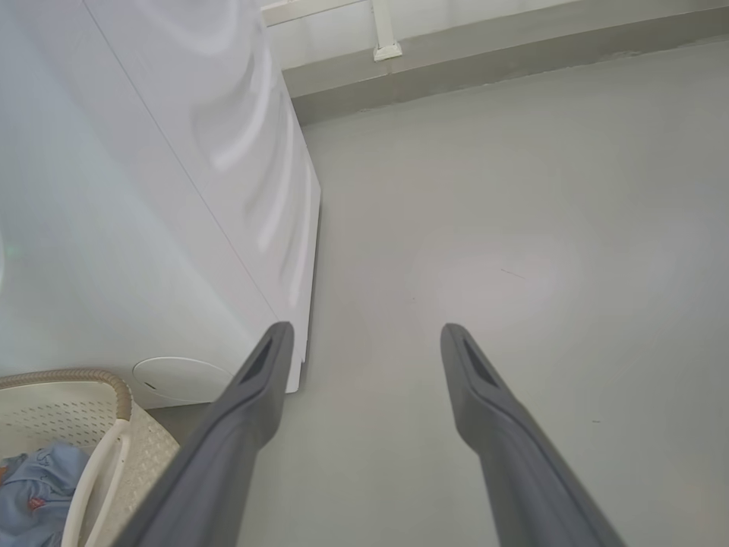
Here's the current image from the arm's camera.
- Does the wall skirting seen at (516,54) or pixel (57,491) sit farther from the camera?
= wall skirting seen at (516,54)
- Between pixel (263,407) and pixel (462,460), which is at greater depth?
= pixel (462,460)
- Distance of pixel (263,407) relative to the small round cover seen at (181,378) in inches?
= 14.9
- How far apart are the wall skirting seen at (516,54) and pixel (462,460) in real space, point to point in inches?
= 36.5
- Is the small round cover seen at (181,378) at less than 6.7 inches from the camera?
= No
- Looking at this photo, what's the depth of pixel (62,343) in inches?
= 13.6
